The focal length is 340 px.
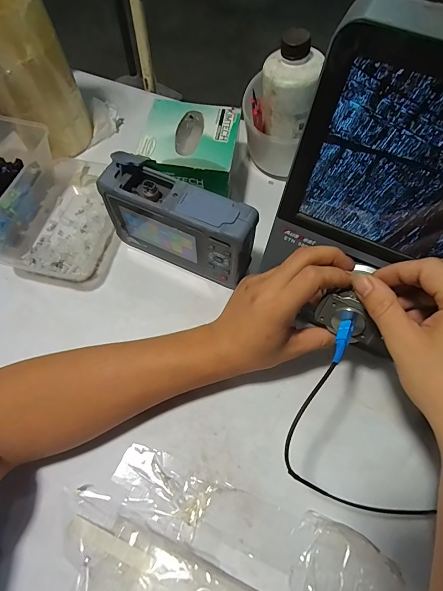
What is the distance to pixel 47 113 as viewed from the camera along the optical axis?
45.0 cm

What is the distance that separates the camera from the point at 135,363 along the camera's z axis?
30.9cm

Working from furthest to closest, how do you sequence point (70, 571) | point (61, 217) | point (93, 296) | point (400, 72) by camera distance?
1. point (61, 217)
2. point (93, 296)
3. point (70, 571)
4. point (400, 72)

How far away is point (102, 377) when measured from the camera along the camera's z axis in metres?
0.303

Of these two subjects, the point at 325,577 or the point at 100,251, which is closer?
the point at 325,577

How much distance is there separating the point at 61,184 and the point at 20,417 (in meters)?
0.336

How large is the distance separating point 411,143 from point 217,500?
338mm

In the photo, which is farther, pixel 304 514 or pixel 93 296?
pixel 93 296

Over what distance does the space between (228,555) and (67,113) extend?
1.815 feet

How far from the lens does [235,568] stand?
0.961 feet

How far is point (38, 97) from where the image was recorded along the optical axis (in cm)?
42.8

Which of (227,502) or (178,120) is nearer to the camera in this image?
(227,502)

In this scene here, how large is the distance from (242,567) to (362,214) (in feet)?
1.051

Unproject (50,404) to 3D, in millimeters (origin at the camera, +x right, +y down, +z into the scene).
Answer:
(-147, 94, 291)

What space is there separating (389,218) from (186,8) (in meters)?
2.114

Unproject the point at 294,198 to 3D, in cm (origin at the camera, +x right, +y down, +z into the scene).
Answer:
(6.5, -8.5, 29.7)

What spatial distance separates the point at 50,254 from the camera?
0.421 m

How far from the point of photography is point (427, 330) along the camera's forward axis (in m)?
0.225

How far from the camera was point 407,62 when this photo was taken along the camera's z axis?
0.674ft

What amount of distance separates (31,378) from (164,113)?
0.355m

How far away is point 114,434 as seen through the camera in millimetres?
339

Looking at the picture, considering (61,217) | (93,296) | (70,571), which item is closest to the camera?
(70,571)

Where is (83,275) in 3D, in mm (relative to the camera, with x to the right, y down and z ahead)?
(-165, -23, 404)
